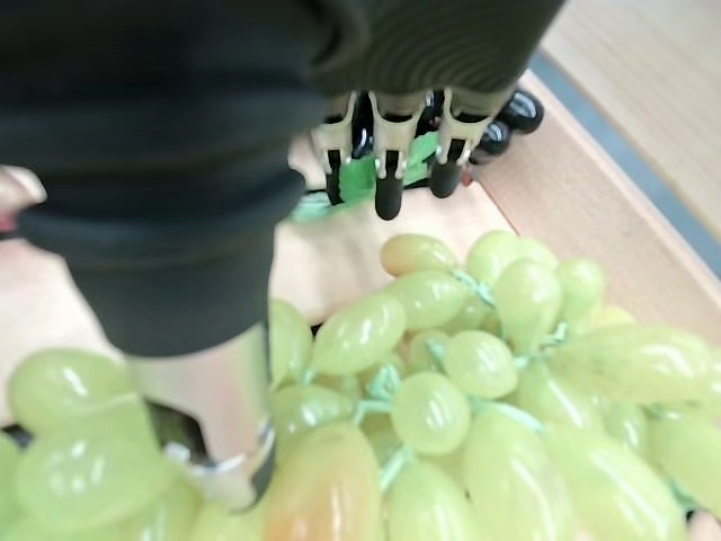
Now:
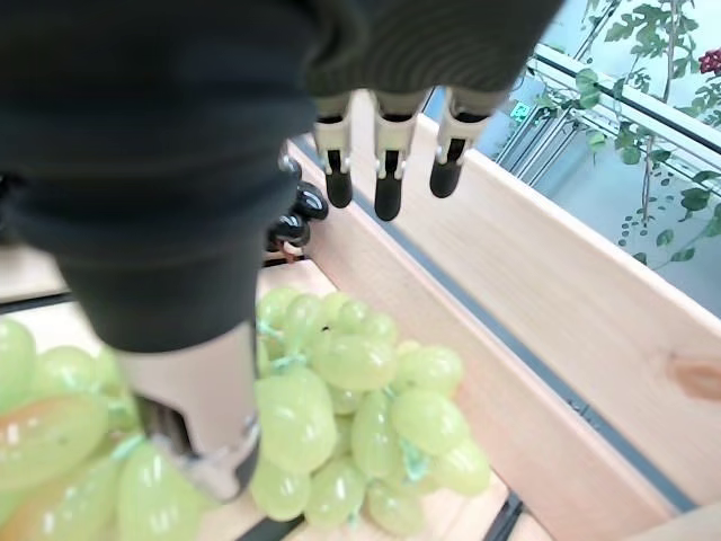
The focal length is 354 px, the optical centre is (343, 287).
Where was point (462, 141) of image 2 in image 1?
on the gripper
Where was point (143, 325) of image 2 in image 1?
on the gripper
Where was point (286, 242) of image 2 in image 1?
[469, 160]
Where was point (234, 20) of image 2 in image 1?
on the gripper
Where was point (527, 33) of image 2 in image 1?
on the gripper
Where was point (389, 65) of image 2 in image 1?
on the gripper
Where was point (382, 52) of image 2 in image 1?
on the gripper
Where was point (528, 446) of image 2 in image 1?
out of view
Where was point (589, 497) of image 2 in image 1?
out of view
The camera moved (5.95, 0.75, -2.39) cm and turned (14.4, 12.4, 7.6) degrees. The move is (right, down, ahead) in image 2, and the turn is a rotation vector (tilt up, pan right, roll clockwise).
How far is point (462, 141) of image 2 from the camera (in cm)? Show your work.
Match in image 1: it moves with the camera, so can't triangulate
Depth by eye: about 14.2 cm
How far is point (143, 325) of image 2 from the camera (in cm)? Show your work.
Match in image 1: it moves with the camera, so can't triangulate
Depth by eye: about 5.3 cm
